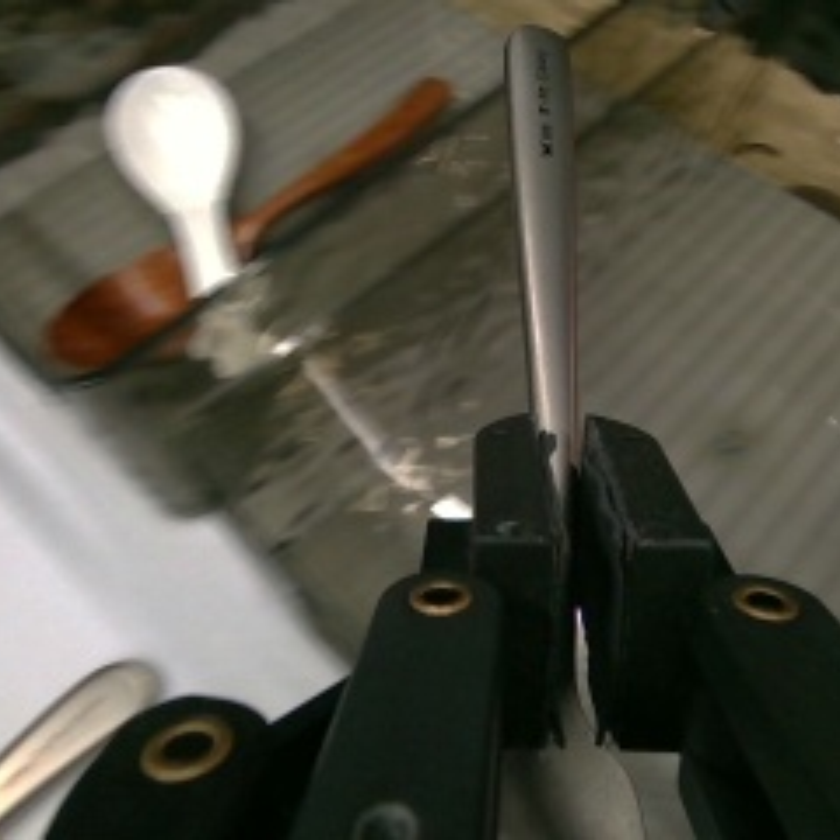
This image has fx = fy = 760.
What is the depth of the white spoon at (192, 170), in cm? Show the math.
Actual size ≈ 3.9 cm
Opposite edges: (144, 198), (238, 144)
Apparent size = √((238 − 144)² + (198 − 144)²) = 108 px
Depth = focal length × actual size / apparent size = 760 × 3.9 / 108 = 27.4 cm
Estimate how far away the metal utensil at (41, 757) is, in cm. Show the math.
Actual size ≈ 1.5 cm
Opposite edges: (21, 732), (56, 776)
Apparent size = √((56 − 21)² + (776 − 732)²) = 56 px
Depth = focal length × actual size / apparent size = 760 × 1.5 / 56 = 20.4 cm
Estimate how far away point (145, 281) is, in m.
0.243
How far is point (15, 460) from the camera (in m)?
0.231
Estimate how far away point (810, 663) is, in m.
0.061
